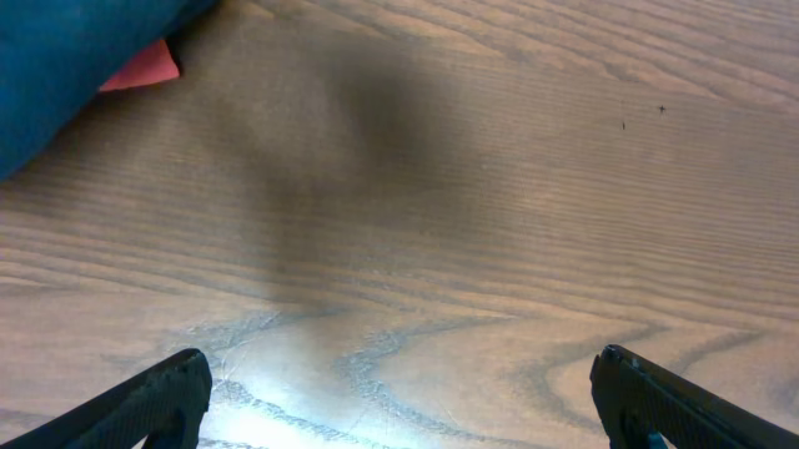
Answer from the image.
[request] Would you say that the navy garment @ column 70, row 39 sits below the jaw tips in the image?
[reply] Nope.
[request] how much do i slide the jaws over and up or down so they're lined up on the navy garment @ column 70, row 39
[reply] 12.2 cm to the left and 6.9 cm up, roughly.
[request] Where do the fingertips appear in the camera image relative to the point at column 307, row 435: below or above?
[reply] In the camera image, the fingertips are above the point at column 307, row 435.
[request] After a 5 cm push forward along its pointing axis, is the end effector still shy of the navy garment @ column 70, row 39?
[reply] Yep.
